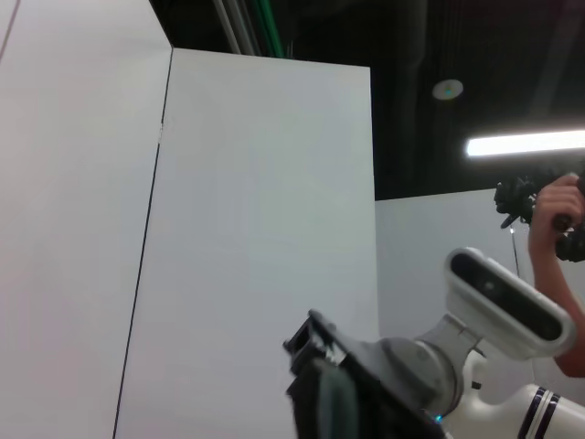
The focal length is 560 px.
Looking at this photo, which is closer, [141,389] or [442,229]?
[141,389]

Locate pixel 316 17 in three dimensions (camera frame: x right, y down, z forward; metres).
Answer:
(0.141, -0.954, 2.615)

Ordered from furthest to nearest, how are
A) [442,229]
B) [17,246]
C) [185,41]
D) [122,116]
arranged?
[185,41], [442,229], [122,116], [17,246]

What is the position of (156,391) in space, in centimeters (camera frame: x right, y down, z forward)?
(-17.8, 23.4, 77.0)

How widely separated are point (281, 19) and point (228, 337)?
1961 millimetres

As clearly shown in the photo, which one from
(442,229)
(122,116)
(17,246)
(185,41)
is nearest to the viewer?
(17,246)

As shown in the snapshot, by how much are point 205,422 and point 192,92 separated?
55.3 centimetres

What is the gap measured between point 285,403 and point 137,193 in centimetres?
38.2

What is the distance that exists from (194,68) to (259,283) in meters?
0.426

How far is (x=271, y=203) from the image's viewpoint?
35.55 inches

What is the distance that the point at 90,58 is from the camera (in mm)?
742

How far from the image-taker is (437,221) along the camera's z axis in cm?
154.9

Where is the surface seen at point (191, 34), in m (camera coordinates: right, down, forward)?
(-0.407, -0.806, 2.404)

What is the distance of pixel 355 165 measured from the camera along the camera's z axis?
3.102ft

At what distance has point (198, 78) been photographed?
100.3 cm

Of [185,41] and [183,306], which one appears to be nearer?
[183,306]

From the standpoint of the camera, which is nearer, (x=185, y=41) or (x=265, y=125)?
(x=265, y=125)

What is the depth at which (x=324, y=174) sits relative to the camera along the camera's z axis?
0.933 meters

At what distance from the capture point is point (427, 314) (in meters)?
1.426

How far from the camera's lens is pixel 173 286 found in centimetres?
83.2

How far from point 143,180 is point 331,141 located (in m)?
0.324

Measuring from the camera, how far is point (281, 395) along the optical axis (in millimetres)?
777

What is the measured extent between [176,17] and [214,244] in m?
1.757
